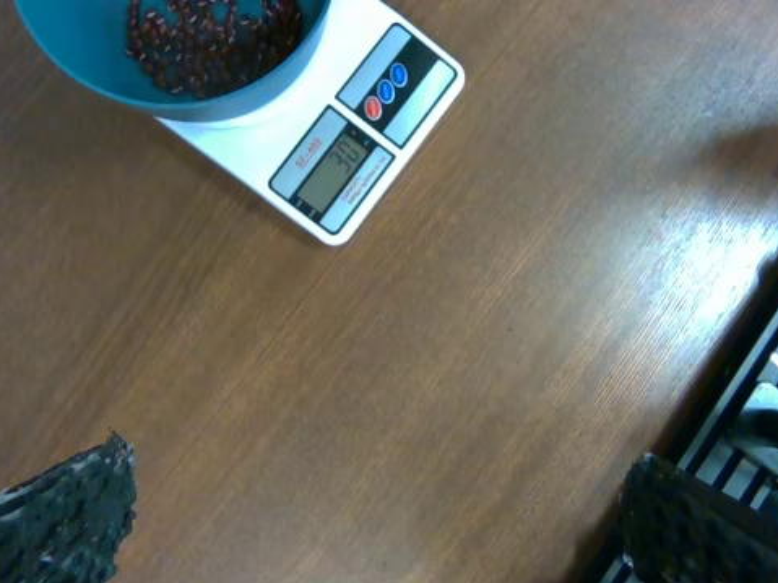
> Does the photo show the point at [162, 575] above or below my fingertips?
Below
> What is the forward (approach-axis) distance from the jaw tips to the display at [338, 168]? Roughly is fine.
About 28 cm
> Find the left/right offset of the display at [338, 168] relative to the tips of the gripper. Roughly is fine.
3 cm to the left
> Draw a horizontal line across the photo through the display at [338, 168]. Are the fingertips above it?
No
